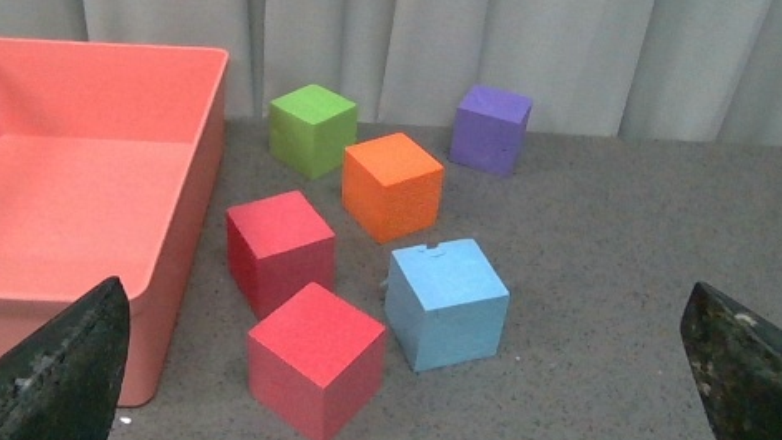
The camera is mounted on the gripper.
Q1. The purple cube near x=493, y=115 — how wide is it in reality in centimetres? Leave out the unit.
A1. 6.4

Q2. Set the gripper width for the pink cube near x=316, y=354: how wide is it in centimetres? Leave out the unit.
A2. 8.3

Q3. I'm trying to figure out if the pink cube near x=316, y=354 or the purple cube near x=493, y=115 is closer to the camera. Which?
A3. pink cube

